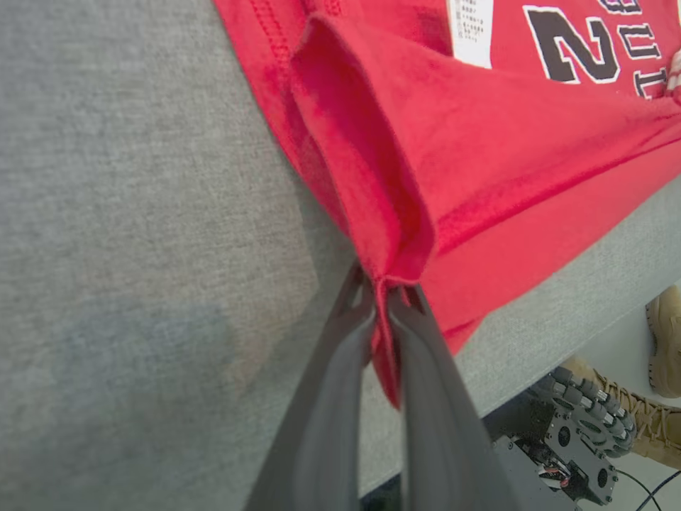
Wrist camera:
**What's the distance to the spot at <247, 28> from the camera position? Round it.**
11 cm.

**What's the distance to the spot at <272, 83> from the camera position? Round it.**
11 cm.

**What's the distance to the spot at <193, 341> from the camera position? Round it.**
10 cm.

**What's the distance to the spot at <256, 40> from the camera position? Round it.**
11 cm.

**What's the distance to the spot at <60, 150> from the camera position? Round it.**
9 cm.

